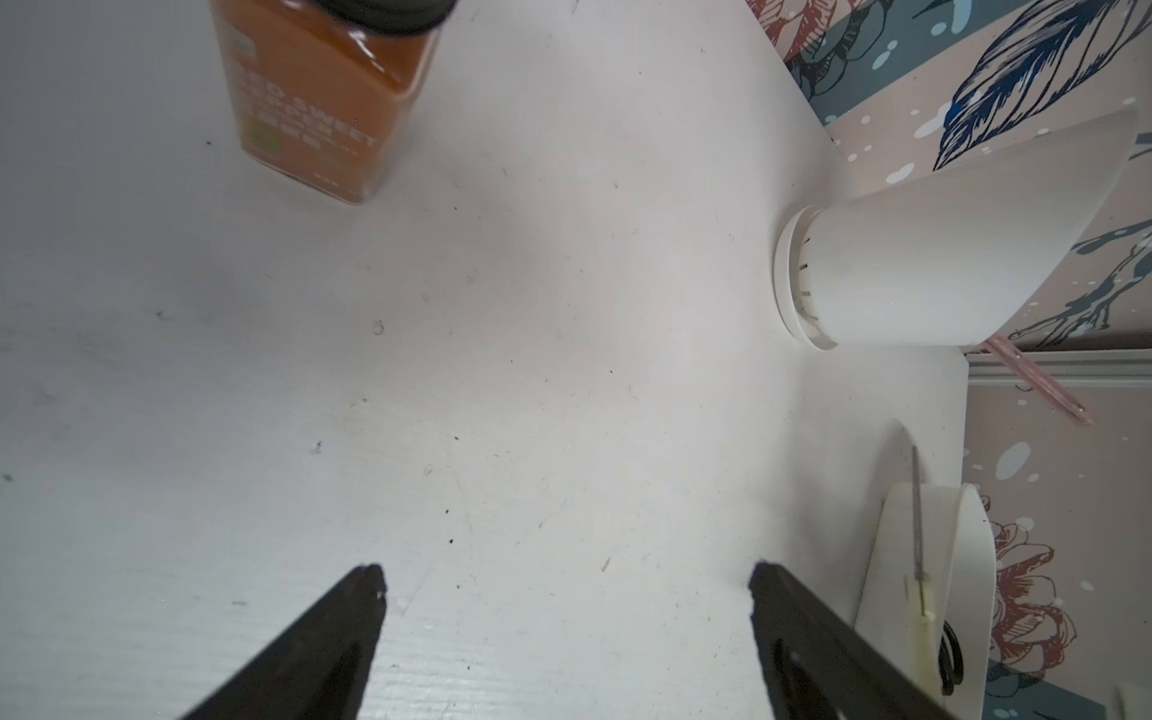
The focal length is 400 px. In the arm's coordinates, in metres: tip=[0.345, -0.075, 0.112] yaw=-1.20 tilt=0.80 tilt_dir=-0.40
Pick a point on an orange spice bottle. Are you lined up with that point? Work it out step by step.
Orange spice bottle: pixel (325, 107)
Where the gripper would land if lowered vertically: (435, 490)
Error right in the image ≈ -0.050 m
Error up in the image ≈ 0.111 m
Image right, in the arm's axes = (cos(yaw), sin(yaw)) = (cos(-1.20), sin(-1.20)) = (0.362, -0.932)
Image up, in the arm's axes = (-sin(yaw), cos(yaw)) = (0.932, 0.362)
Move = error right × image right + error up × image up = -0.050 × (0.362, -0.932) + 0.111 × (0.932, 0.362) = (0.085, 0.087) m
New position = tip + move = (0.345, -0.075) + (0.085, 0.087) = (0.430, 0.012) m
Length of the move = √(0.085² + 0.087²) = 0.122 m
Lined up (within 0.02 m)? 0.122 ≥ 0.02, so no
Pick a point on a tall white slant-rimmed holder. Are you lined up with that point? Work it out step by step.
Tall white slant-rimmed holder: pixel (922, 262)
Where the gripper would land if lowered vertically: (435, 490)
Error right in the image ≈ 0.279 m
Error up in the image ≈ 0.117 m
Image right, in the arm's axes = (cos(yaw), sin(yaw)) = (cos(-1.20), sin(-1.20)) = (0.362, -0.932)
Image up, in the arm's axes = (-sin(yaw), cos(yaw)) = (0.932, 0.362)
Move = error right × image right + error up × image up = 0.279 × (0.362, -0.932) + 0.117 × (0.932, 0.362) = (0.210, -0.218) m
New position = tip + move = (0.345, -0.075) + (0.210, -0.218) = (0.555, -0.293) m
Length of the move = √(0.210² + (-0.218)²) = 0.303 m
Lined up (within 0.02 m)? 0.303 ≥ 0.02, so no
